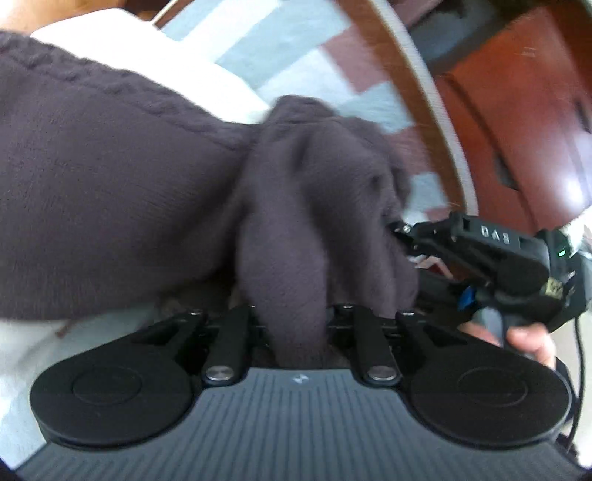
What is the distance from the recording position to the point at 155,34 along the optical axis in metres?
0.187

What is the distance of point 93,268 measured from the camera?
10.5 cm

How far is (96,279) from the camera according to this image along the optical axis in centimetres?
10.7

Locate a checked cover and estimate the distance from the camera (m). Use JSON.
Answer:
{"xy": [281, 44], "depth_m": 0.223}

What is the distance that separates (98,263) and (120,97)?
0.311ft

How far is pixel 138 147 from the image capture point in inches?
4.82

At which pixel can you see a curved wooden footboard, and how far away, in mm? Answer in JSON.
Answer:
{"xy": [418, 96], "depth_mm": 250}

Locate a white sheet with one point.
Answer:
(22,355)

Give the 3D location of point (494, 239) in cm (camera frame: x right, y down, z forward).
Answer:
(11.7, -0.2, 13.6)

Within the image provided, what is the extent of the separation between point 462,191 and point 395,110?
13.4 centimetres

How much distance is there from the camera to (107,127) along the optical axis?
11.1cm

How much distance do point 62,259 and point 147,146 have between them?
73 mm

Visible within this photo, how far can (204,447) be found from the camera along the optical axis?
41mm

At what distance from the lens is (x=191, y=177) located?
0.142 m

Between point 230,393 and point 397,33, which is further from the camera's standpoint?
point 397,33

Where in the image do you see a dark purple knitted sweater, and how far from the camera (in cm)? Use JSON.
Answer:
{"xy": [110, 192], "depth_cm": 10.9}

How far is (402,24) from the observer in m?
0.193

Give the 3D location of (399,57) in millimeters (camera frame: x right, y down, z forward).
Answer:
(101, -187, 220)

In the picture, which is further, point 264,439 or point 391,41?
point 391,41

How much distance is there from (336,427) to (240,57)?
304mm
